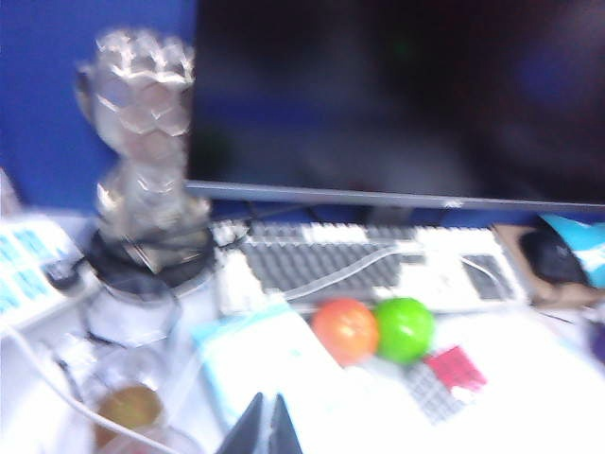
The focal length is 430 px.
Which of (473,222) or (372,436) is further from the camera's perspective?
(473,222)

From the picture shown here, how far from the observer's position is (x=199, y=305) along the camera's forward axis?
51.8cm

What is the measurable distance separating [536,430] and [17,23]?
2.295 feet

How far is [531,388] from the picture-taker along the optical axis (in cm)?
54.3

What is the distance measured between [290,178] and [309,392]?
21.6 cm

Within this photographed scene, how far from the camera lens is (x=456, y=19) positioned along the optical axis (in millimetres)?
354

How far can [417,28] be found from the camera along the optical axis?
1.157 feet

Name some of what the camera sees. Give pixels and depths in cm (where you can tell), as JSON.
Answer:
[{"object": "Type-C charging cable", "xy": [358, 269]}, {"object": "tissue pack", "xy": [255, 358], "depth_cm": 44.4}]

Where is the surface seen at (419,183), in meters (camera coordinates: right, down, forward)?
(0.121, -0.049, 0.480)

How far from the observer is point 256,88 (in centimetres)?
35.6

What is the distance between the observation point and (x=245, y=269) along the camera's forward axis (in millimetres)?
533

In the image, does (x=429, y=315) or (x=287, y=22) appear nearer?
(x=287, y=22)

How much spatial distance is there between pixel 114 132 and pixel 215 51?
11.8 centimetres

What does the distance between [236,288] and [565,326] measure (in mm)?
505

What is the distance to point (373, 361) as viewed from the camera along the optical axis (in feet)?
1.737

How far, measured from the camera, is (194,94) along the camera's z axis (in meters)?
0.346

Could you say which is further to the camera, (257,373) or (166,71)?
(257,373)

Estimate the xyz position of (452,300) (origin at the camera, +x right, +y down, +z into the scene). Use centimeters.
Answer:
(19.5, 9.9, 59.1)
